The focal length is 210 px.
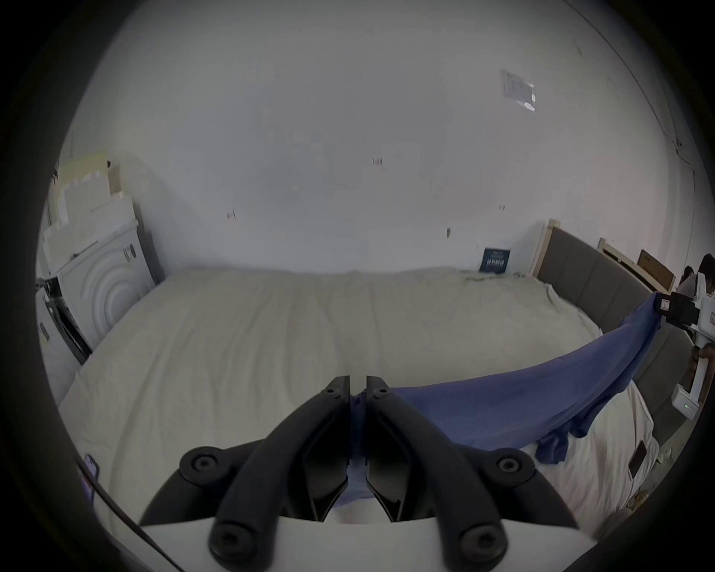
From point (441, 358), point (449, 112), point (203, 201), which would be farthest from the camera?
point (203, 201)

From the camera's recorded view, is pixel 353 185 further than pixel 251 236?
No

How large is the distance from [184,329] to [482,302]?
105.4 cm

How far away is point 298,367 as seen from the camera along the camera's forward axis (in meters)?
0.467

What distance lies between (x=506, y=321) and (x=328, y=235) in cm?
77.2

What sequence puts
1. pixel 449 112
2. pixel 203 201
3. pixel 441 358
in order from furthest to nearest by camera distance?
pixel 203 201 → pixel 449 112 → pixel 441 358

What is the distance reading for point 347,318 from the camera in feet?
2.084

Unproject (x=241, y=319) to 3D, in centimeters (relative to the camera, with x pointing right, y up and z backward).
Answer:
(-37.1, -10.5, -60.0)

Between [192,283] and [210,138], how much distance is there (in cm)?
66.4

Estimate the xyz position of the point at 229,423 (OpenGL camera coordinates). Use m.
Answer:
(-0.262, -0.279, -0.319)

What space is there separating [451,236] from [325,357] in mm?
759

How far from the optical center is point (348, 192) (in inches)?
31.23

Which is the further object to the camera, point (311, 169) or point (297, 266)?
point (297, 266)

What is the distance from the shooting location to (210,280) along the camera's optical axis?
0.812 m

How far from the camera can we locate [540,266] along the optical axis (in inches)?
33.96

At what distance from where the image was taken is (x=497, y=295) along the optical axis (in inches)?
29.55

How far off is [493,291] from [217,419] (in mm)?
1016

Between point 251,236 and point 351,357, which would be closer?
point 351,357

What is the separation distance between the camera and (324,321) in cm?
61.8

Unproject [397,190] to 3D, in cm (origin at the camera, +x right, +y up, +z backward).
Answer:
(15.9, 39.1, -78.9)

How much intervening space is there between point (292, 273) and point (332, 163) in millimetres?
496

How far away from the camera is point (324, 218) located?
844 mm

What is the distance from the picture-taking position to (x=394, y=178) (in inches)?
30.12
